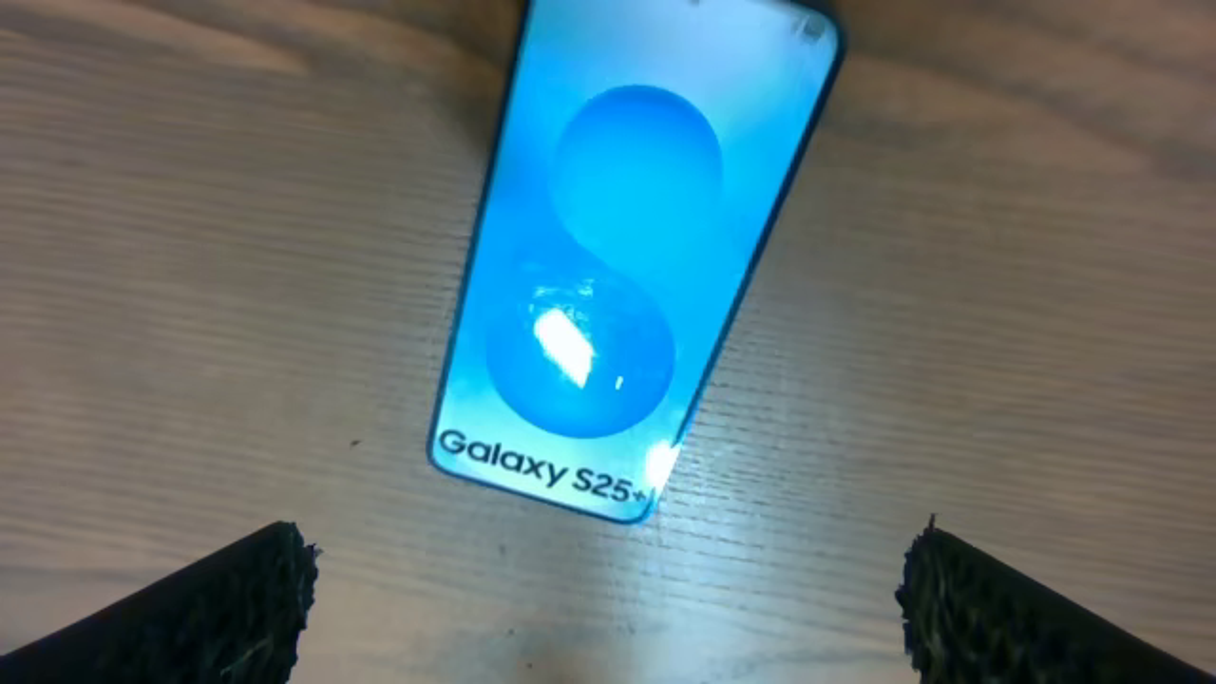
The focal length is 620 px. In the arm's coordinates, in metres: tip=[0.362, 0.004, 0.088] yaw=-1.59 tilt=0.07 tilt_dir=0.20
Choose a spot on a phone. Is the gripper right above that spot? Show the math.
Phone: pixel (669, 88)
Going straight down, the gripper lands at: (614, 341)
Offset right in the picture ≈ 0.014 m
Offset up in the picture ≈ 0.068 m
Picture right, in the arm's axes = (cos(yaw), sin(yaw)) = (cos(-1.59), sin(-1.59)) = (-0.019, -1.000)
Picture up, in the arm's axes = (-sin(yaw), cos(yaw)) = (1.000, -0.019)
Move = offset right × picture right + offset up × picture up = 0.014 × (-0.019, -1.000) + 0.068 × (1.000, -0.019) = (0.068, -0.015) m
Target = tip + move = (0.362, 0.004) + (0.068, -0.015) = (0.430, -0.011) m
Length of the move = √(0.068² + (-0.015)²) = 0.070 m
Lined up (within 0.02 m)? 0.070 ≥ 0.02, so no
